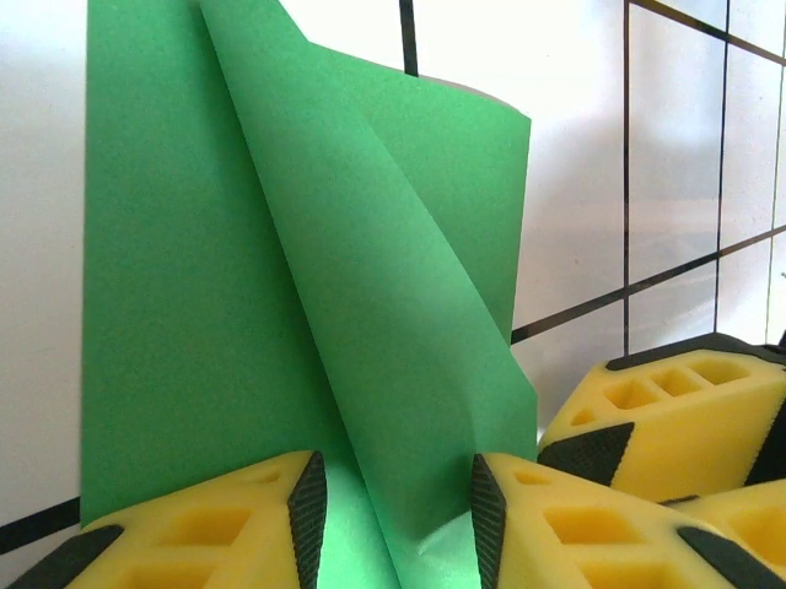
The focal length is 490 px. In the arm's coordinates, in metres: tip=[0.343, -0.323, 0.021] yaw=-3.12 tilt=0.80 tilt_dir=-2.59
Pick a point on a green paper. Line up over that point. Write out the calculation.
Green paper: at (432, 392)
Spot straight below the gripper: (398, 474)
Gap right in the image ≈ 0.002 m
Gap up in the image ≈ 0.017 m
Image right, in the arm's axes = (cos(yaw), sin(yaw)) = (cos(-3.12), sin(-3.12)) = (-1.000, -0.022)
Image up, in the arm's axes = (-sin(yaw), cos(yaw)) = (0.022, -1.000)
Move = gap right · image right + gap up · image up = 0.002 · (-1.000, -0.022) + 0.017 · (0.022, -1.000) = (-0.002, -0.017) m
New position = tip + move = (0.343, -0.323) + (-0.002, -0.017) = (0.341, -0.340) m
Distance to move = √((-0.002)² + (-0.017)²) = 0.017 m
Lined up before the move (within 0.02 m)? 0.017 < 0.02, so yes
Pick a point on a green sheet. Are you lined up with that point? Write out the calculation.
Green sheet: at (388, 171)
Spot straight below the gripper: (398, 474)
Gap right in the image ≈ -0.004 m
Gap up in the image ≈ 0.056 m
Image right, in the arm's axes = (cos(yaw), sin(yaw)) = (cos(-3.12), sin(-3.12)) = (-1.000, -0.022)
Image up, in the arm's axes = (-sin(yaw), cos(yaw)) = (0.022, -1.000)
Move = gap right · image right + gap up · image up = -0.004 · (-1.000, -0.022) + 0.056 · (0.022, -1.000) = (0.005, -0.056) m
New position = tip + move = (0.343, -0.323) + (0.005, -0.056) = (0.348, -0.379) m
Distance to move = √(0.005² + (-0.056)²) = 0.056 m
Lined up (within 0.02 m)? 0.056 ≥ 0.02, so no
